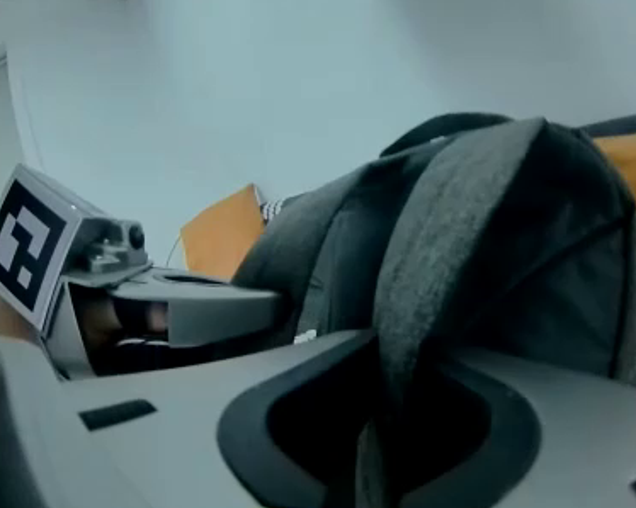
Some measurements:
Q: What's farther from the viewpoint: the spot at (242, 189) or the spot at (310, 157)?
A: spot at (242, 189)
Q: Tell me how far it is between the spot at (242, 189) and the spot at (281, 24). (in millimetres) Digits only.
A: 681
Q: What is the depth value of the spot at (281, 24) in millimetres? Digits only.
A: 497
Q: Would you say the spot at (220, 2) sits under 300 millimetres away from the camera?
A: No.
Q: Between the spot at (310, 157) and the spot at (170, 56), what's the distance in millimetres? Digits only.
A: 1128
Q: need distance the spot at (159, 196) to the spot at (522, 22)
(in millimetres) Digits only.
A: 2005
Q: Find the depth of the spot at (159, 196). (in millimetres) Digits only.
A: 1664
